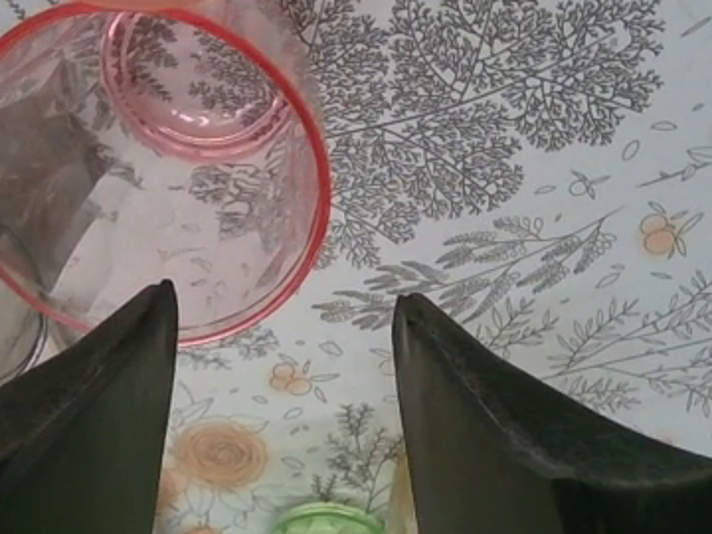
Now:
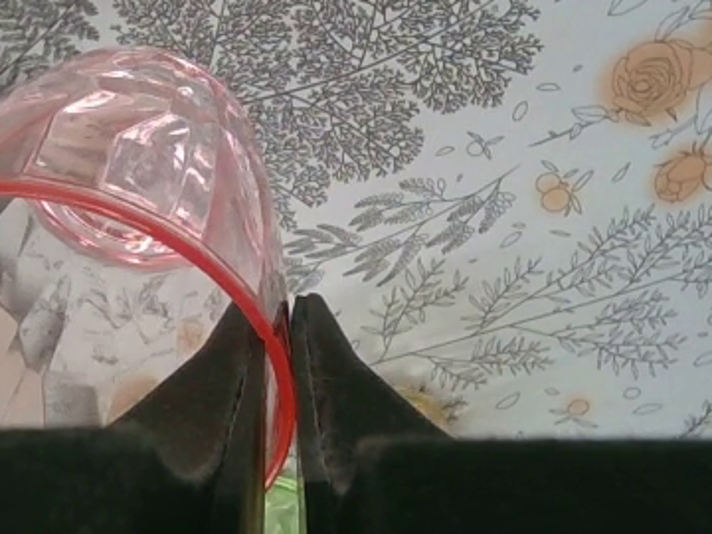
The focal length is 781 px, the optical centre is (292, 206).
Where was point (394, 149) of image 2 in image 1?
[490, 186]
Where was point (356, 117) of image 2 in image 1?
[453, 153]
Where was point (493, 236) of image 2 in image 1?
[589, 277]
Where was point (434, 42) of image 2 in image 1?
[543, 76]
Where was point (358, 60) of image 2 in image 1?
[459, 93]
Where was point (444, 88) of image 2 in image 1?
[550, 124]
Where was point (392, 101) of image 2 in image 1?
[493, 137]
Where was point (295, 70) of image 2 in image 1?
[390, 102]
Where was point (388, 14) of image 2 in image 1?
[496, 46]
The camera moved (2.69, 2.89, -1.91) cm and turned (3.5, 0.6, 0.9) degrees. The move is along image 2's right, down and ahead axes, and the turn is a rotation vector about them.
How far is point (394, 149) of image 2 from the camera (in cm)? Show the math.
In image 1: (490, 186)
Lens distortion: small
Corrected for the turn = (490, 186) rotated by (-3.5, -0.6, -0.9) degrees = (481, 231)
Shift in x = 481 - 394 = 87 px
Pixels from centre = 481 - 292 = 189 px
Depth = (focal length · move right - pixels from centre · move ahead) / shift = (781 · 2.69 - 189 · (-1.91)) / 87 = (2100.89 - (-360.99)) / 87 = 2461.88 / 87 = 28.3 cm
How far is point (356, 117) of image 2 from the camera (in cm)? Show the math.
In image 1: (453, 153)
Lens distortion: small
Corrected for the turn = (453, 153) rotated by (-3.5, -0.6, -0.9) degrees = (444, 198)
Shift in x = 444 - 356 = 88 px
Pixels from centre = 444 - 292 = 152 px
Depth = (focal length · move right - pixels from centre · move ahead) / shift = (781 · 2.69 - 152 · (-1.91)) / 88 = (2100.89 - (-290.32)) / 88 = 2391.21 / 88 = 27.2 cm
